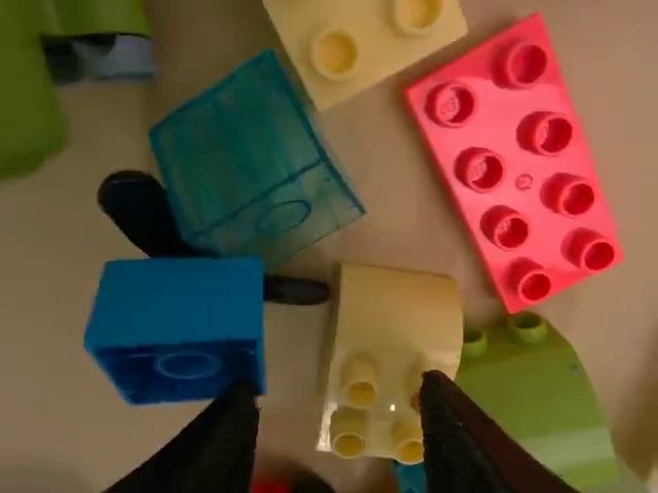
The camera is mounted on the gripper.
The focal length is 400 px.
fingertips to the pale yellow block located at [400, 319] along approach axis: 0.009 m.
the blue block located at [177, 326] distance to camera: 0.079 m.
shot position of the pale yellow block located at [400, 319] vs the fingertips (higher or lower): Higher.
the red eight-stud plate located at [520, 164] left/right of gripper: Right.
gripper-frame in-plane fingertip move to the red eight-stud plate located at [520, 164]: Right: 0.041 m; up: 0.050 m.
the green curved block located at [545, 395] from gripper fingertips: 0.051 m.
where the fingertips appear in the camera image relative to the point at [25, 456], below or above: Above.
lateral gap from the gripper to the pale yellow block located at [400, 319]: Right: 0.014 m.
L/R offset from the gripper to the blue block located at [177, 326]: Left: 0.032 m.
